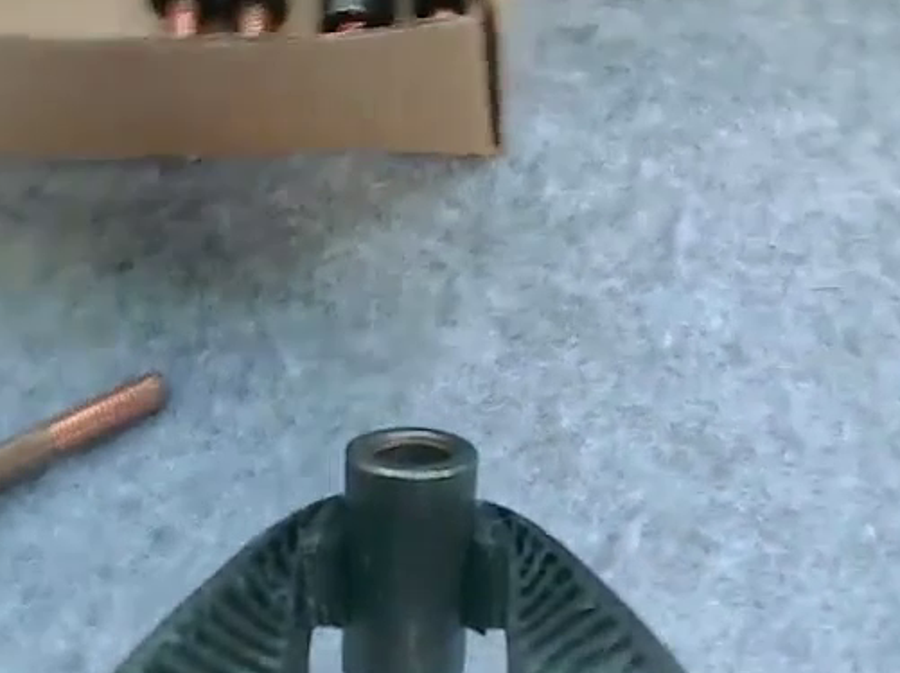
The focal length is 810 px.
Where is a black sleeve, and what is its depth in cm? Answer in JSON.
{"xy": [410, 483], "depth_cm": 11.2}
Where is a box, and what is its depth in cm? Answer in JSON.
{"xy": [203, 101], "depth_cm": 17.8}
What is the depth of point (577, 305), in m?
0.197
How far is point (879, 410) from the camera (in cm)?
18.6
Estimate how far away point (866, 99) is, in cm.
19.4
